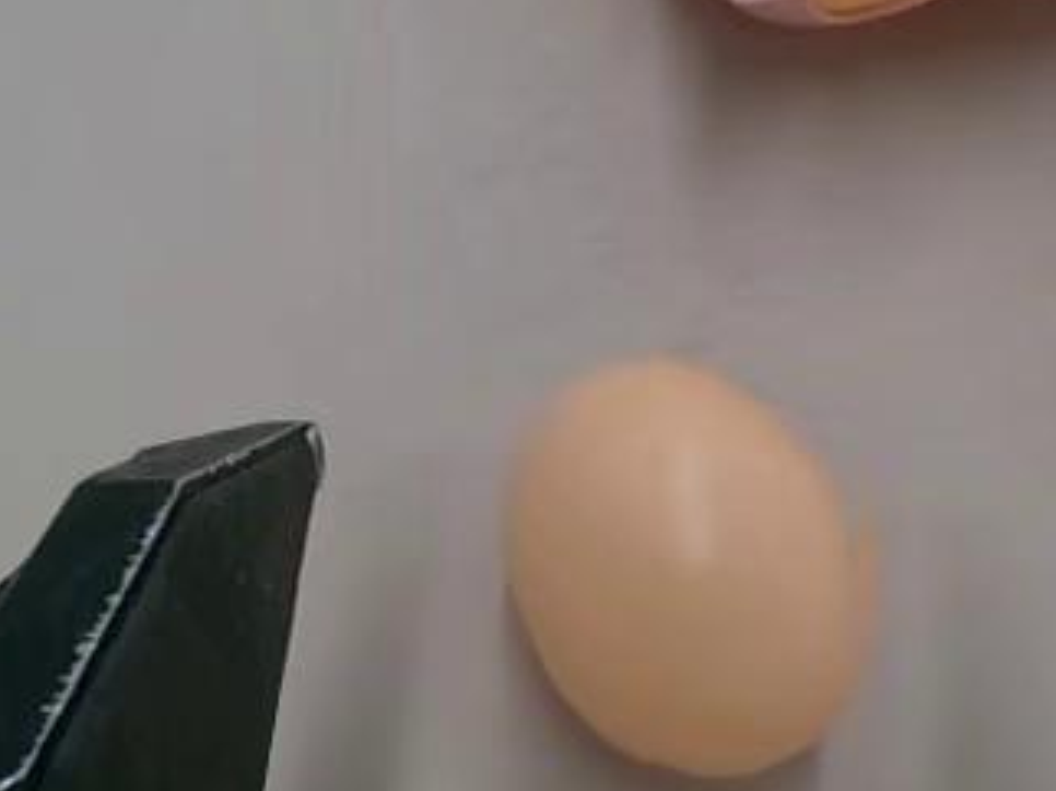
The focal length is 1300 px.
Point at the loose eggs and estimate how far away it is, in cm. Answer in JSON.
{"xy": [690, 566], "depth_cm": 12.6}
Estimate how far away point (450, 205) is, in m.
0.166
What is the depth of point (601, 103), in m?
0.179
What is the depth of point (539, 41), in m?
0.180
